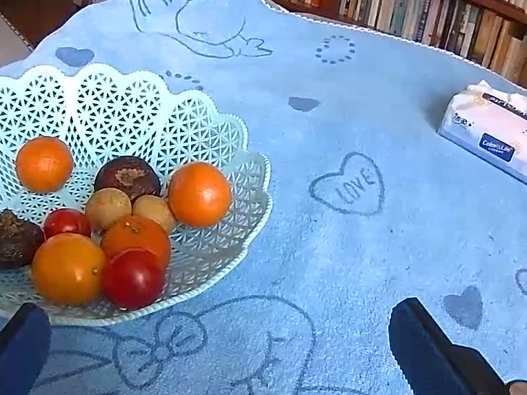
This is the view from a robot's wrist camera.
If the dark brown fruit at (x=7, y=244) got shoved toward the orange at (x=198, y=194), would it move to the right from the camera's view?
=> Yes.
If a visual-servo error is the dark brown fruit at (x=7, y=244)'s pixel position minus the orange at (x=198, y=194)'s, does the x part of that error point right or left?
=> Left.
